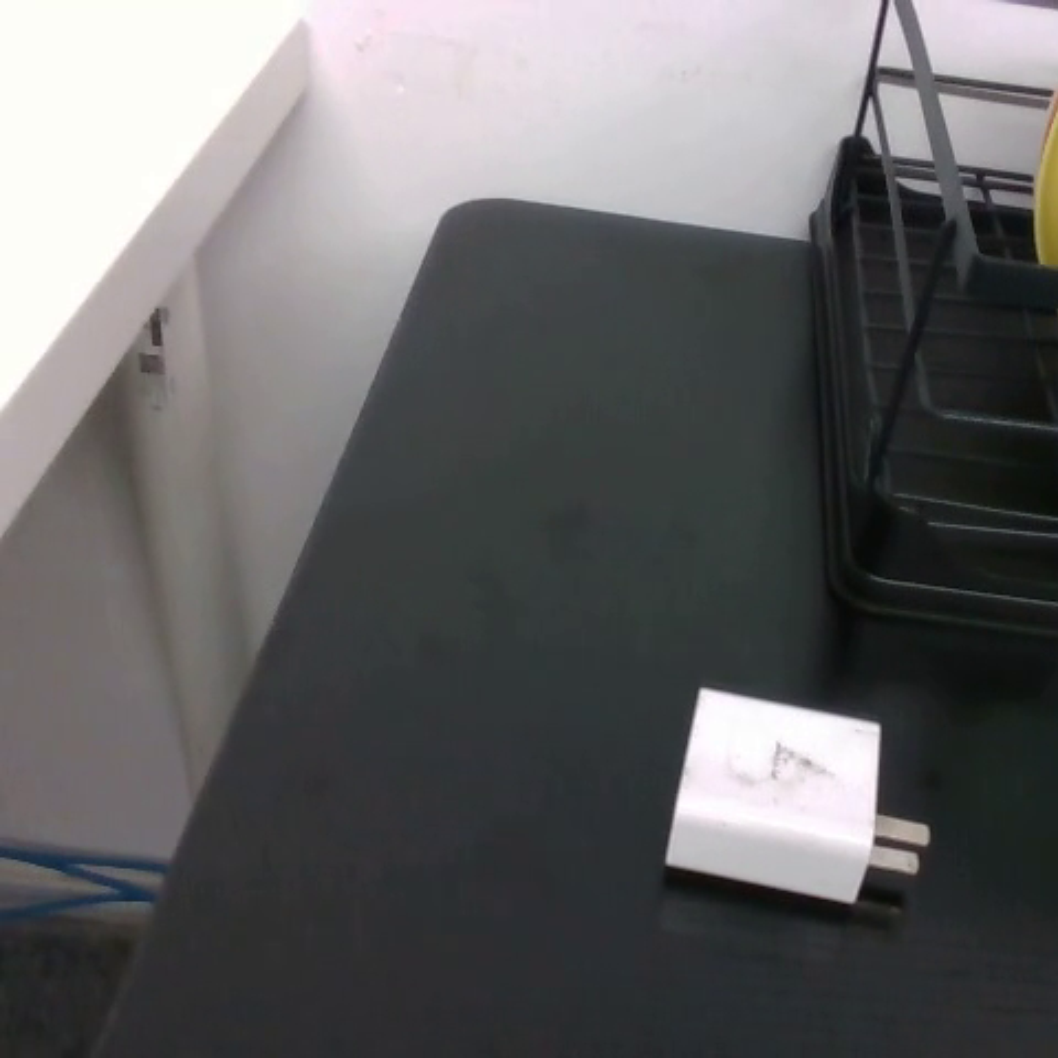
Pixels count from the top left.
For the white plug adapter, the width is 5.2 centimetres.
